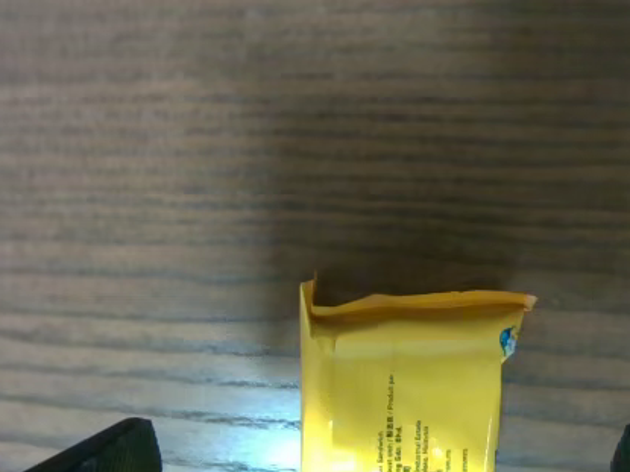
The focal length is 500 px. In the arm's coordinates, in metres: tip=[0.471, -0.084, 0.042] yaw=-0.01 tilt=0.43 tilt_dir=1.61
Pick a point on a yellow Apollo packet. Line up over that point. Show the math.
Yellow Apollo packet: pixel (403, 354)
Going straight down, the gripper lands at: (379, 410)
Gap right in the picture ≈ 0.006 m
Gap up in the picture ≈ 0.014 m
Picture right, in the arm's axes = (cos(yaw), sin(yaw)) = (cos(-0.01), sin(-0.01)) = (1.000, -0.010)
Picture up, in the arm's axes = (-sin(yaw), cos(yaw)) = (0.010, 1.000)
Move = gap right × picture right + gap up × picture up = 0.006 × (1.000, -0.010) + 0.014 × (0.010, 1.000) = (0.006, 0.014) m
Goal = tip + move = (0.471, -0.084) + (0.006, 0.014) = (0.477, -0.070) m
Distance to move = √(0.006² + 0.014²) = 0.015 m
Lined up already (within 0.02 m)? 0.015 < 0.02, so yes
